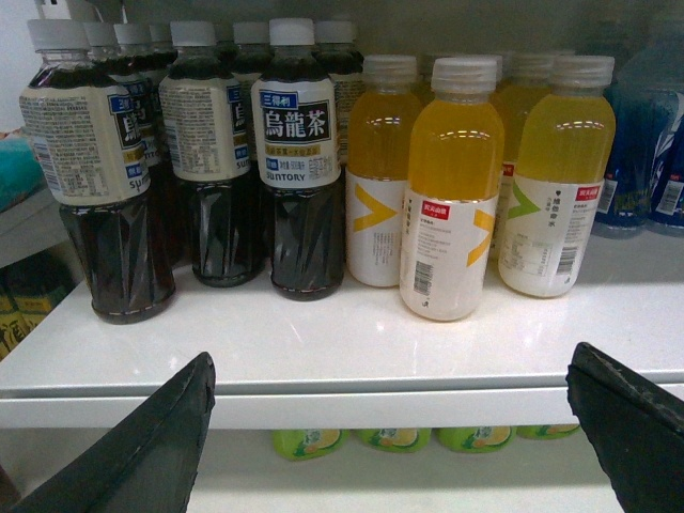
**Question:** How far away from the viewer does point x=531, y=108 sit?
1) 34.7 cm 2) 117.9 cm 3) 52.1 cm 4) 78.4 cm
**Answer:** 1)

**Question:** From the blue-tinted bottles at x=647, y=140, how far is the dark tea bottles at x=301, y=160?
1) 22.1 cm 2) 36.9 cm
**Answer:** 2)

**Question:** Which lies at the greater depth: the dark tea bottles at x=301, y=160 or the blue-tinted bottles at x=647, y=140?
1) the blue-tinted bottles 2) the dark tea bottles
**Answer:** 1)

**Question:** closest to cam between point x=666, y=216 and point x=96, y=199?
1) point x=96, y=199 2) point x=666, y=216
**Answer:** 1)

